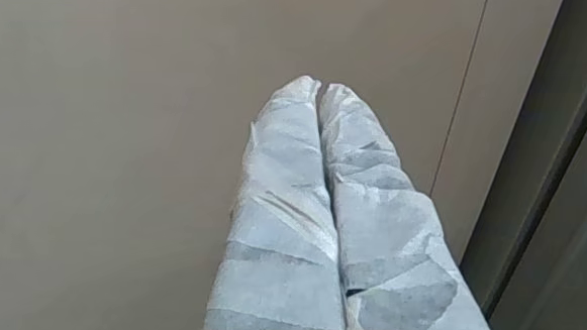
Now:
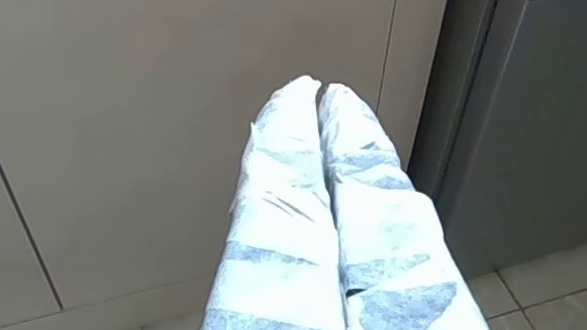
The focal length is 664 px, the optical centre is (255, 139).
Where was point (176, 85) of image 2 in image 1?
[155, 283]
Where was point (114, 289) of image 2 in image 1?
out of view
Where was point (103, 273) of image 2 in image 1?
out of view
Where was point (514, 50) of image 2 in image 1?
out of view
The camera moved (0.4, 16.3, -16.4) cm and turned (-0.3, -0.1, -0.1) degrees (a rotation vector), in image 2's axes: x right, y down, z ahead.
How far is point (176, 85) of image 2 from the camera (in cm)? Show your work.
Same point in image 1: (155, 283)
Lens distortion: small
Corrected for the turn = (155, 283) rotated by (0.3, 0.1, 0.1) degrees = (156, 279)
Shift in y = 279 - 85 = 194 px
Pixels from centre = 279 - 139 = 140 px
Depth = (focal length * move down - pixels from centre * move ahead) / shift = (664 * 16.3 - 140 * (-16.4)) / 194 = (10823.2 - (-2296)) / 194 = 13119.2 / 194 = 67.6 cm
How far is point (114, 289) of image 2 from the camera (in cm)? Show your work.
Same point in image 1: out of view, so can't triangulate
Estimated depth: about 90.3 cm
